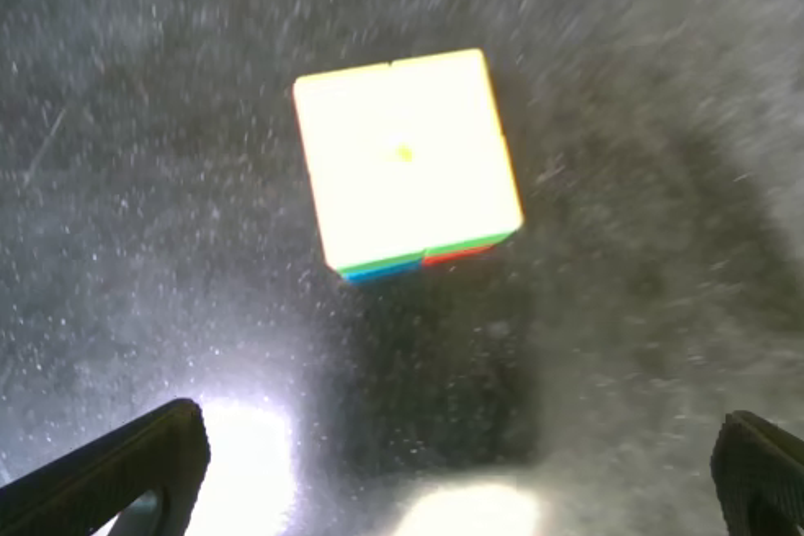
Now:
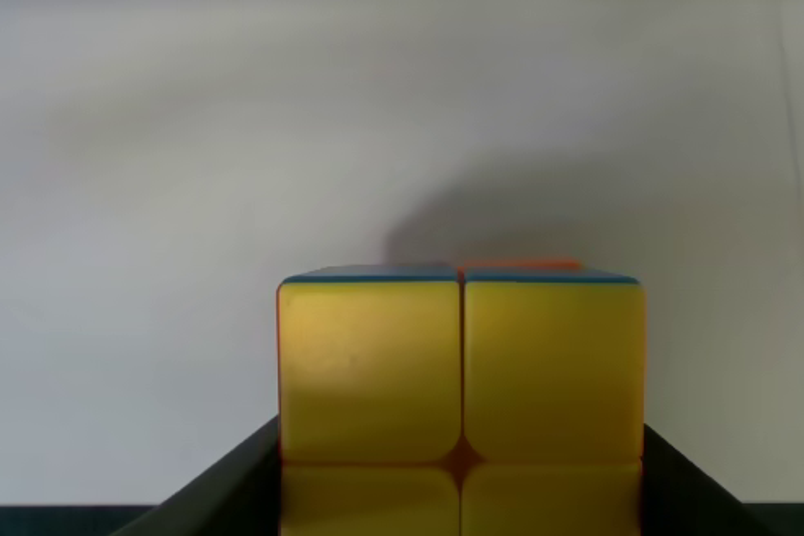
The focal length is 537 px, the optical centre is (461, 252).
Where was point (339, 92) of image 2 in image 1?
out of view
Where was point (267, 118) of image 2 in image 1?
out of view
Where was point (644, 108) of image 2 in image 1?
out of view
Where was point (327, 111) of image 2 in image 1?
out of view
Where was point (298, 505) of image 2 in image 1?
moved
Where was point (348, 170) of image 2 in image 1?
out of view
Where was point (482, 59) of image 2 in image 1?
out of view
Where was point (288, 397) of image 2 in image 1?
moved
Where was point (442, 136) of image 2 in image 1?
out of view
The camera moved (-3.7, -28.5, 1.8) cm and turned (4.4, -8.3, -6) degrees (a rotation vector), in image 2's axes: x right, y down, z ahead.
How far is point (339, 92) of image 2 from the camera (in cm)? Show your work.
In image 1: out of view, so can't triangulate
Depth ≈ 14.7 cm
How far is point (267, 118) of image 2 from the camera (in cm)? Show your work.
In image 1: out of view, so can't triangulate
Depth ≈ 14.6 cm
